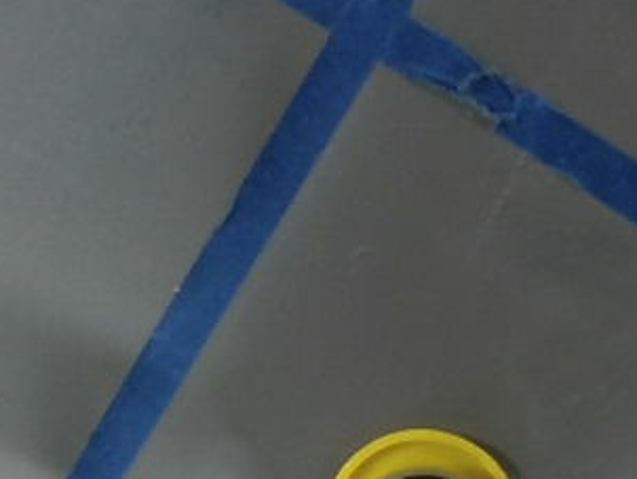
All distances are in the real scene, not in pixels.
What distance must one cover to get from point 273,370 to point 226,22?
2.67 inches

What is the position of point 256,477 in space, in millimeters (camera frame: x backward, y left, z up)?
(-197, 13, -49)

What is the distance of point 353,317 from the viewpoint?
194mm

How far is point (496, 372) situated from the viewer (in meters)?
0.19

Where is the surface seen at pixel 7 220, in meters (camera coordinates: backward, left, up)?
(-0.195, 0.061, 0.004)

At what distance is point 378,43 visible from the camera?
189mm

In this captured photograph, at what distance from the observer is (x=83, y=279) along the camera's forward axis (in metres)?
0.20

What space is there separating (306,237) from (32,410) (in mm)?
66

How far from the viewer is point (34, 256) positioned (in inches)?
7.68

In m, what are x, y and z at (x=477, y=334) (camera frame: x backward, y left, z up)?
(-0.193, -0.032, -0.019)

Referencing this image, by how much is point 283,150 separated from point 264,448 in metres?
0.06

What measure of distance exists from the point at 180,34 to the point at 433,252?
0.209 ft

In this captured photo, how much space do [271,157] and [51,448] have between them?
75 mm

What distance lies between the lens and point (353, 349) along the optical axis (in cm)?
19.4

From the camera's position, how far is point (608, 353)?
19.2cm

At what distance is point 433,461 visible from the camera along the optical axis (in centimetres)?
18.8

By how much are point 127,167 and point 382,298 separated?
5.6 cm

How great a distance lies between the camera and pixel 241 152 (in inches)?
7.55
